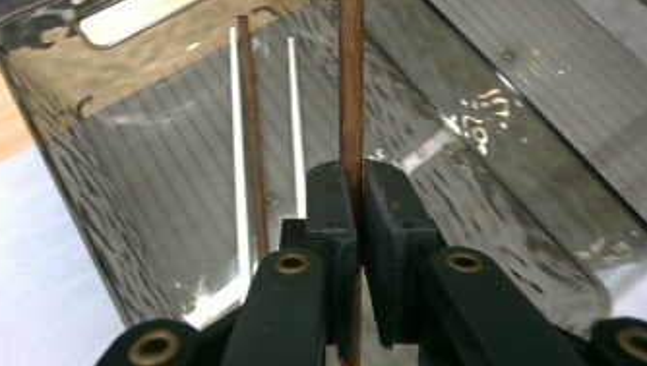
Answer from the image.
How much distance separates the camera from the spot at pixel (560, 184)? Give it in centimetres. 20
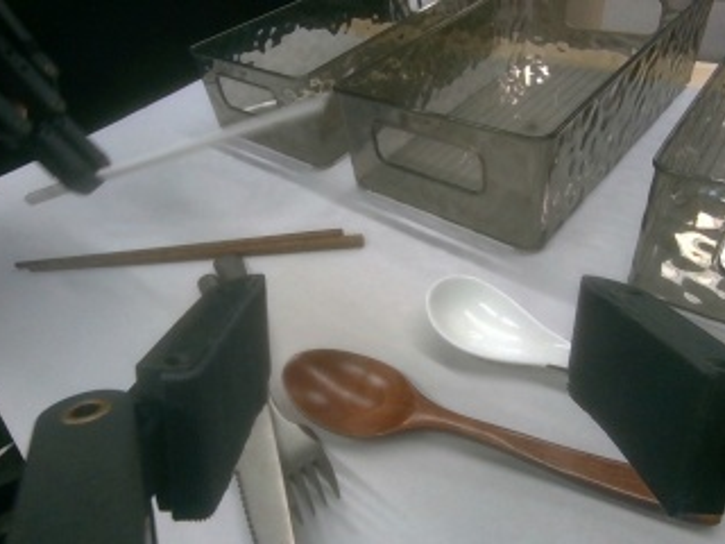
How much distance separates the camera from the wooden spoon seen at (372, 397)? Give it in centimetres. 22
